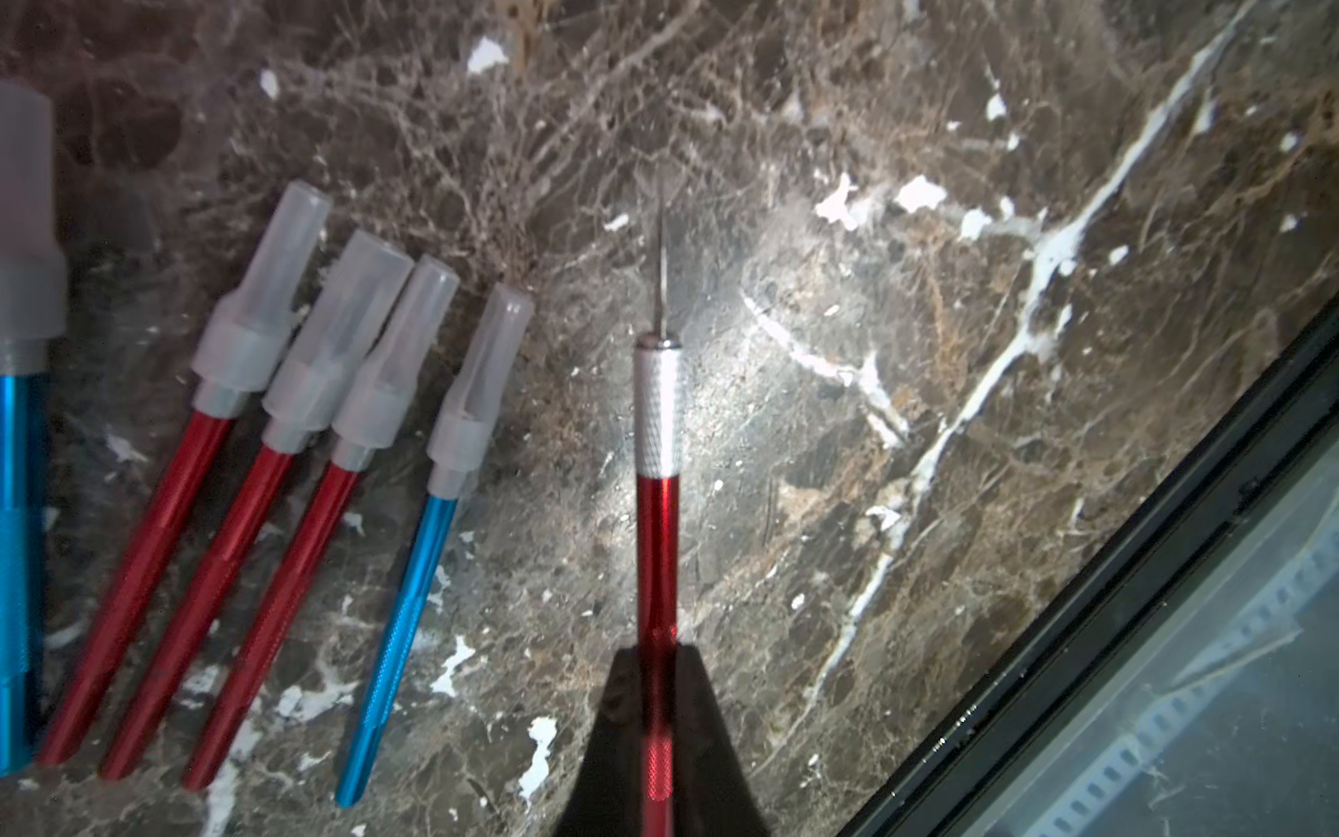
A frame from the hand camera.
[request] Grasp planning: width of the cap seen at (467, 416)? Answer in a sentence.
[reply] The cap seen at (467, 416) is approximately 11 mm in width.
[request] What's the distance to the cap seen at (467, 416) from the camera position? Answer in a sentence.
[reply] The scene depth at the cap seen at (467, 416) is 107 mm.
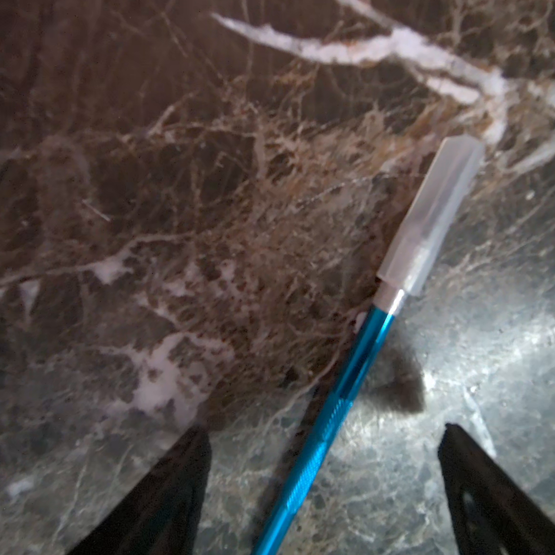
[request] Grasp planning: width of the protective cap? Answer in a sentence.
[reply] The protective cap is approximately 11 mm in width.
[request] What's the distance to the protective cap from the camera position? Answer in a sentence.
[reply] The scene depth at the protective cap is 86 mm.
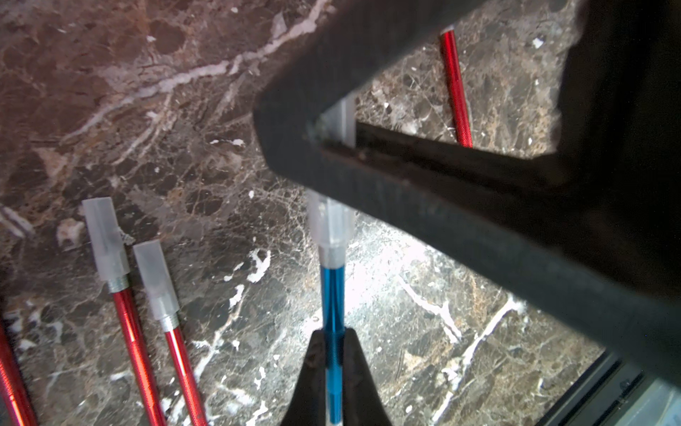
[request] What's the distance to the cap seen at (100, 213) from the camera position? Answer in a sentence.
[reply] The scene depth at the cap seen at (100, 213) is 122 mm.
